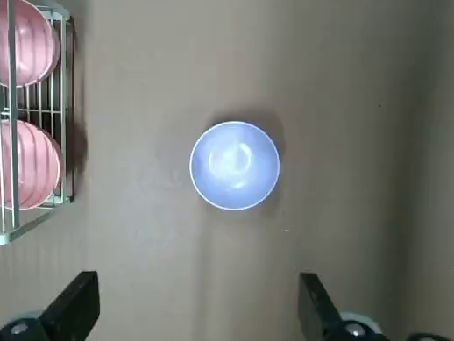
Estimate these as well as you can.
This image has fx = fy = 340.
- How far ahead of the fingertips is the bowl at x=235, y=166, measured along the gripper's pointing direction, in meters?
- Approx. 0.402m.
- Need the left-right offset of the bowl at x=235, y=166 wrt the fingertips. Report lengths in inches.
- Right 1.1in.
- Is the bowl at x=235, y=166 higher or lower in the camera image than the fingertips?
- Higher.
